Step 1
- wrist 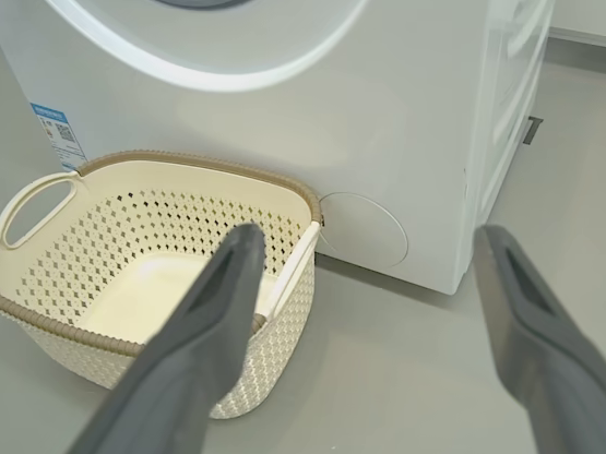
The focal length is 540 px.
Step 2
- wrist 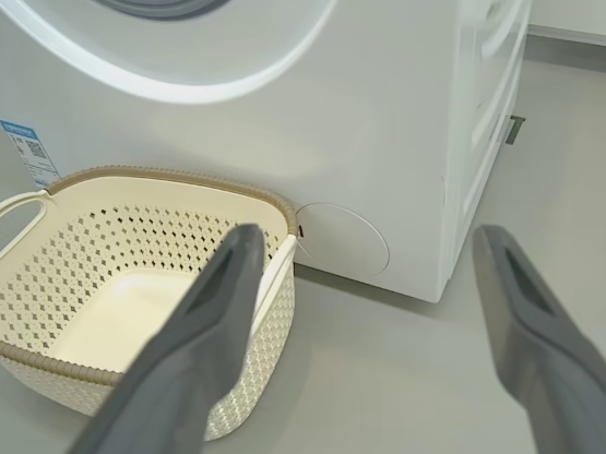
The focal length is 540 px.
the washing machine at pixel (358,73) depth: 16.8 inches.
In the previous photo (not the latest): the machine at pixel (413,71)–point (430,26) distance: 1.6 inches.
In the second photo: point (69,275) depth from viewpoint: 23.6 inches.
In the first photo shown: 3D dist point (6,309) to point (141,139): 10.7 inches.
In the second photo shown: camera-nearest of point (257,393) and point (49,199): Point (257,393).
